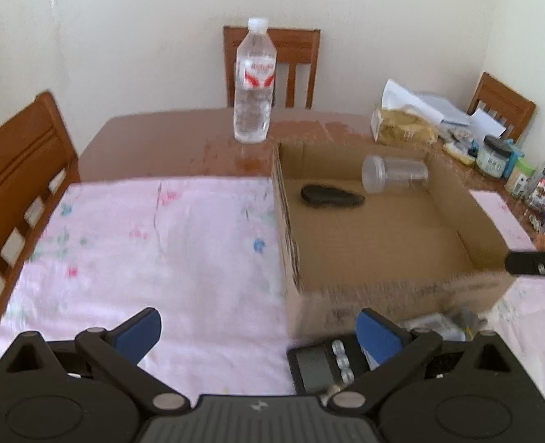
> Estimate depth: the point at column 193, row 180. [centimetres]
42
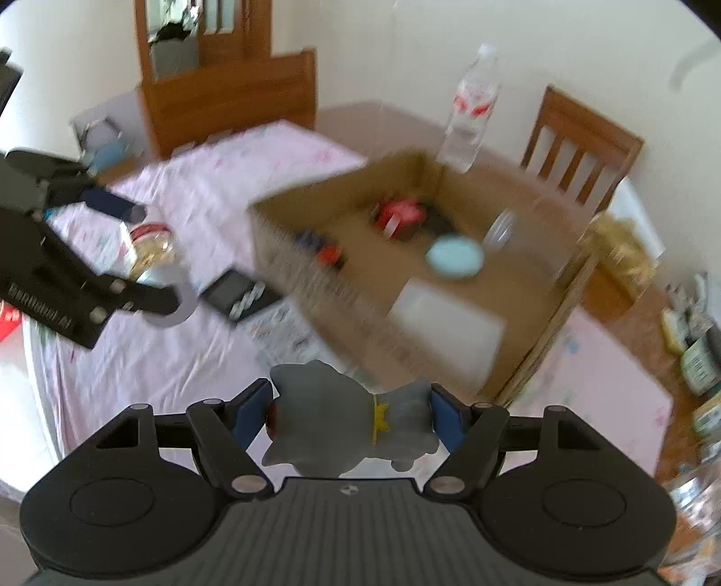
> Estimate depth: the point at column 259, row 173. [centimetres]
43
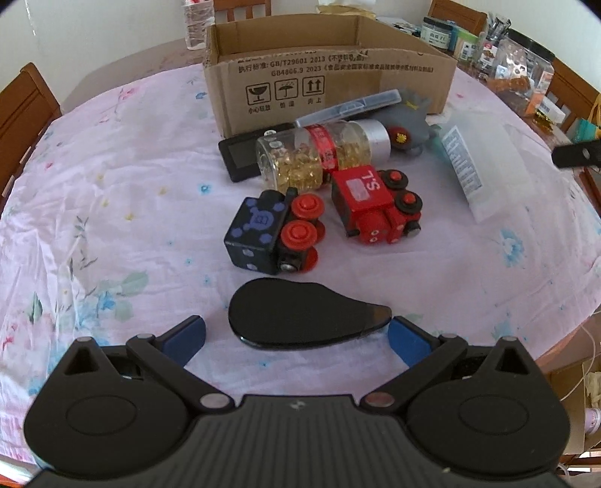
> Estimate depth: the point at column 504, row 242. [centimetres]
18
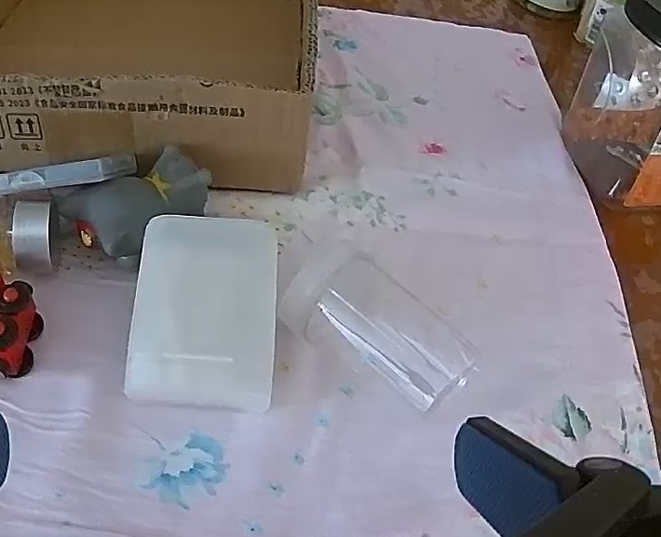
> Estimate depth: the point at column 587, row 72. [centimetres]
45
